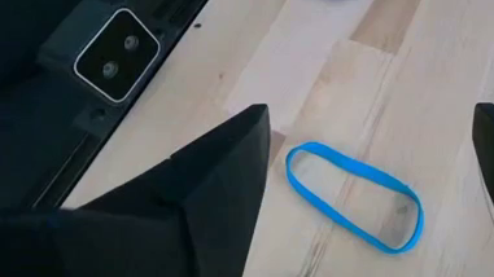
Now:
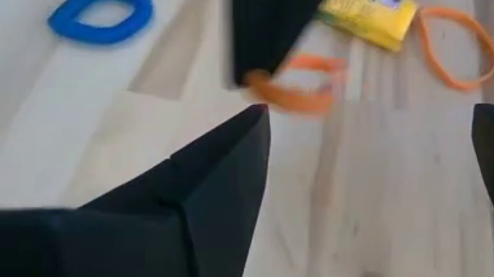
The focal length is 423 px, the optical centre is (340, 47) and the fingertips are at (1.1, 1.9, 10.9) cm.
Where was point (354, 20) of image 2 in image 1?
out of view
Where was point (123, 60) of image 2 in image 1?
[347, 10]
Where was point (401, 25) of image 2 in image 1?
out of view
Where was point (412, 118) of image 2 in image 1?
out of view
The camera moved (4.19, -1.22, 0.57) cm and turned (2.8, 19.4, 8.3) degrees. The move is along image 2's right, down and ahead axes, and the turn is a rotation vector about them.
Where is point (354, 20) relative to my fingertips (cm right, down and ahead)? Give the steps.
Same point in image 1: out of view, so can't triangulate
Estimated depth ≈ 27.6 cm
Right of the camera = (x − centre x) × depth ÷ focal length = (354 − 340) × 27.6 ÷ 423 = 0.9 cm
Down from the camera = (y − centre y) × depth ÷ focal length = (20 − 47) × 27.6 ÷ 423 = -1.8 cm
From the fingertips = (right, down, depth) − fingertips = (0.9, -1.8, 27.6) − (1.1, 1.9, 10.9) = (-0.2, -3.7, 16.7) cm
Between the fingers? no
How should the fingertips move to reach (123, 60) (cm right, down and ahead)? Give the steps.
Same point in image 1: (347, 10)
Lens distortion: small
Corrected for the turn = (347, 10) rotated by (-2.8, -19.4, -8.3) degrees = (195, 40)
Shift in x = 195 − 123 = 72 px
Pixels from centre = 195 − 340 = -145 px
Depth = (focal length × move right − pixels from centre × move ahead) ÷ shift = (423 × 4.19 − (-145) × 0.57) ÷ 72 = (1772.37 − (-82.65)) ÷ 72 = 1855.02 ÷ 72 = 25.8 cm
Right of the camera = (x − centre x) × depth ÷ focal length = (123 − 340) × 25.8 ÷ 423 = -13.2 cm
Down from the camera = (y − centre y) × depth ÷ focal length = (60 − 47) × 25.8 ÷ 423 = 0.8 cm
From the fingertips = (right, down, depth) − fingertips = (-13.2, 0.8, 25.8) − (1.1, 1.9, 10.9) = (-14.3, -1.1, 14.9) cm
Between the fingers? no
